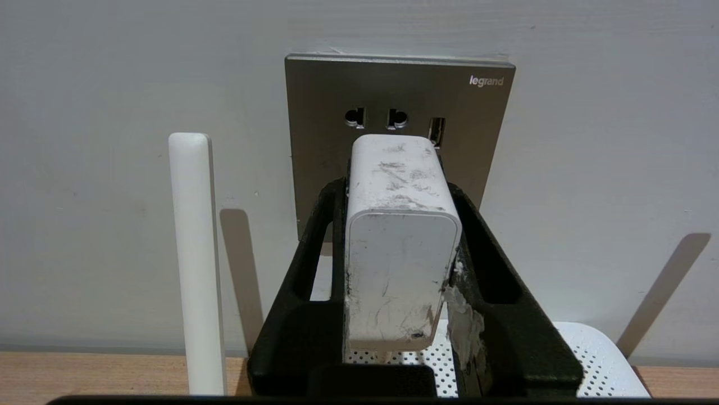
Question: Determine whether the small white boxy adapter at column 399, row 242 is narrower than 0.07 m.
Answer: yep

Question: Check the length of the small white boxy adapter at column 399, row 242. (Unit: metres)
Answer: 0.070

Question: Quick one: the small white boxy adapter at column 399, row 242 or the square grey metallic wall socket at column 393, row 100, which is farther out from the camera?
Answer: square grey metallic wall socket

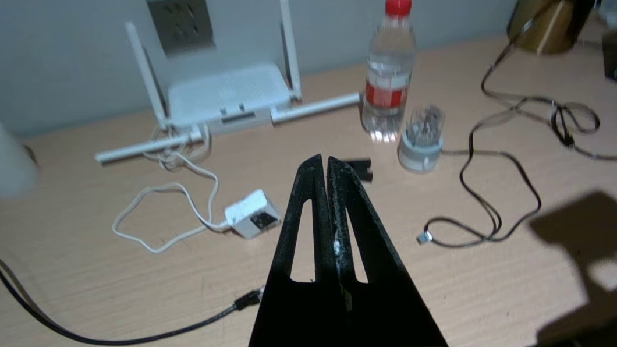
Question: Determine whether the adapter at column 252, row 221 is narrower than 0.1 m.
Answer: yep

